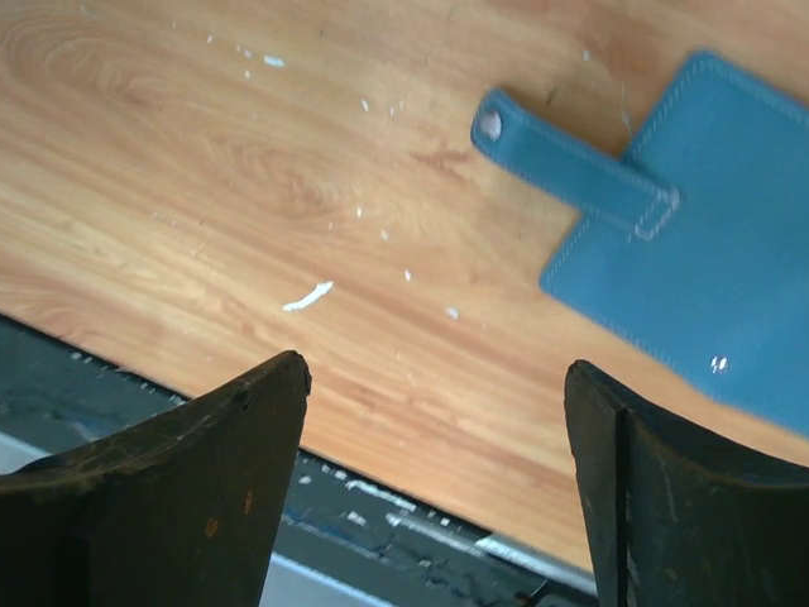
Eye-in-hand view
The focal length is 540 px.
[INFO] end effector tip to the blue card holder at x=798, y=280 distance (cm): 14.5
